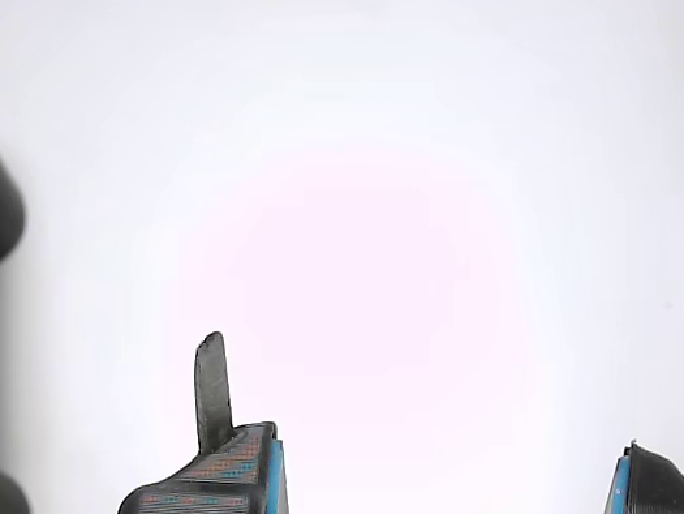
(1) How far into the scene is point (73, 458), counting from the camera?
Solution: The camera is 27.7 cm from point (73, 458).
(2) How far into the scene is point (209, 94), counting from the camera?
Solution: The camera is 33.8 cm from point (209, 94).
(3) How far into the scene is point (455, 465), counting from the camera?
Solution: The camera is 27.3 cm from point (455, 465).
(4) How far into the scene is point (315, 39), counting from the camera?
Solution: The camera is 34.8 cm from point (315, 39).
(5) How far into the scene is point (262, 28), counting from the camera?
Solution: The camera is 35.2 cm from point (262, 28).
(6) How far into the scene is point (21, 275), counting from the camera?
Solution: The camera is 30.7 cm from point (21, 275).
